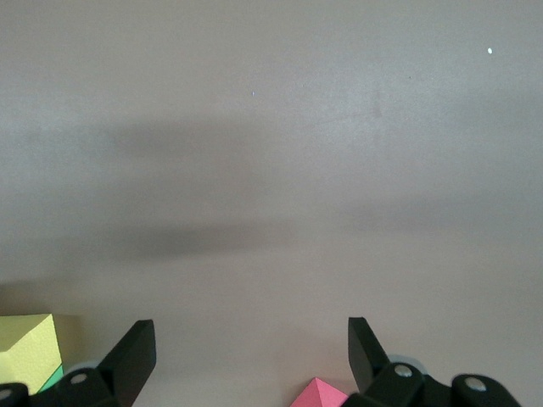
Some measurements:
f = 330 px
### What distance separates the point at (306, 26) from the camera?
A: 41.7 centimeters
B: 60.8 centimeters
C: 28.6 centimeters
C

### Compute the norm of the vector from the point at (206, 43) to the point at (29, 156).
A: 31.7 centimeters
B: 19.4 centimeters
B

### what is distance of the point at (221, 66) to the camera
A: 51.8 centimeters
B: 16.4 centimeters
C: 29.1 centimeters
C

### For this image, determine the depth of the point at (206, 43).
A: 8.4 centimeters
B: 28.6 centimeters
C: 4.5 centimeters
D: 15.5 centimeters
B

